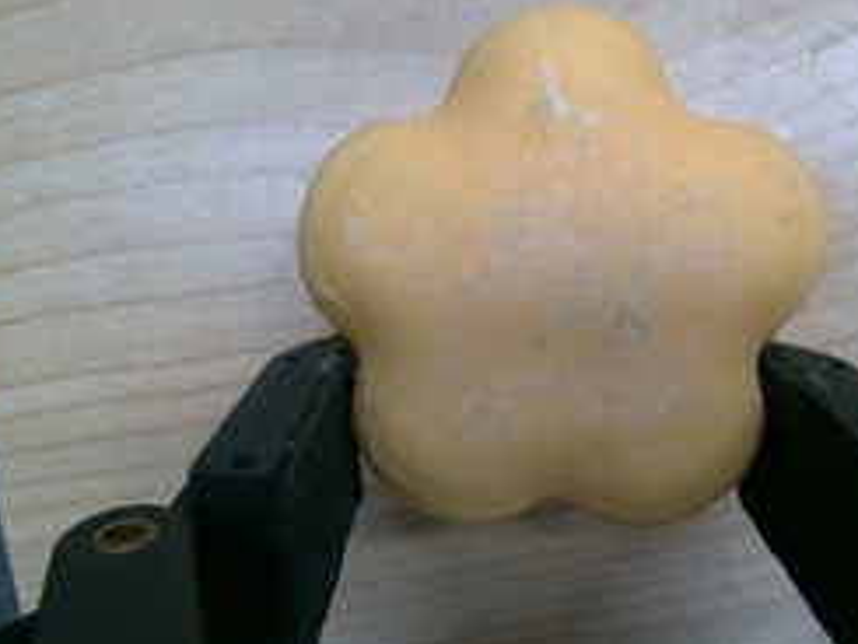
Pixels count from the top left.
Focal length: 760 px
From this photo, how wide is the orange flower-shaped soap? Measure in inches. No need to be exact. Answer in JSON.

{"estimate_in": 2}

